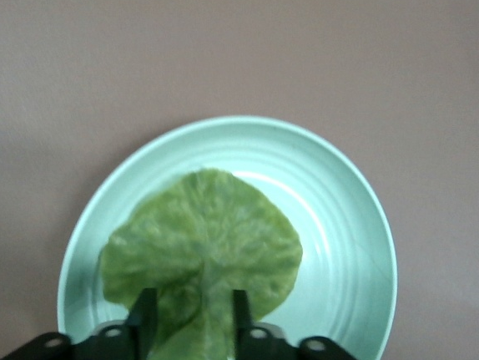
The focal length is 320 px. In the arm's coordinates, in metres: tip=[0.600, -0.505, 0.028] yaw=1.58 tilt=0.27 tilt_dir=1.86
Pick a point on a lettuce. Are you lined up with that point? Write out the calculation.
Lettuce: pixel (204, 242)
Spot straight below the gripper: (189, 307)
Error right in the picture ~ 0.010 m
Error up in the picture ~ 0.035 m
Picture right, in the arm's axes = (cos(yaw), sin(yaw)) = (cos(1.58), sin(1.58)) = (-0.009, 1.000)
Picture up, in the arm's axes = (-sin(yaw), cos(yaw)) = (-1.000, -0.009)
Move = error right * picture right + error up * picture up = 0.010 * (-0.009, 1.000) + 0.035 * (-1.000, -0.009) = (-0.035, 0.010) m
Target = tip + move = (0.600, -0.505) + (-0.035, 0.010) = (0.565, -0.495) m
Length of the move = sqrt((-0.035)**2 + 0.010**2) = 0.036 m
Lined up (within 0.02 m)? 0.036 >= 0.02, so no
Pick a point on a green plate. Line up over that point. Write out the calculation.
Green plate: pixel (345, 242)
Spot straight below the gripper: (189, 307)
Error right in the picture ~ 0.106 m
Error up in the picture ~ 0.028 m
Picture right, in the arm's axes = (cos(yaw), sin(yaw)) = (cos(1.58), sin(1.58)) = (-0.009, 1.000)
Picture up, in the arm's axes = (-sin(yaw), cos(yaw)) = (-1.000, -0.009)
Move = error right * picture right + error up * picture up = 0.106 * (-0.009, 1.000) + 0.028 * (-1.000, -0.009) = (-0.029, 0.106) m
Target = tip + move = (0.600, -0.505) + (-0.029, 0.106) = (0.571, -0.399) m
Length of the move = sqrt((-0.029)**2 + 0.106**2) = 0.110 m
Lined up to begin with (within 0.02 m)? 0.110 >= 0.02, so no
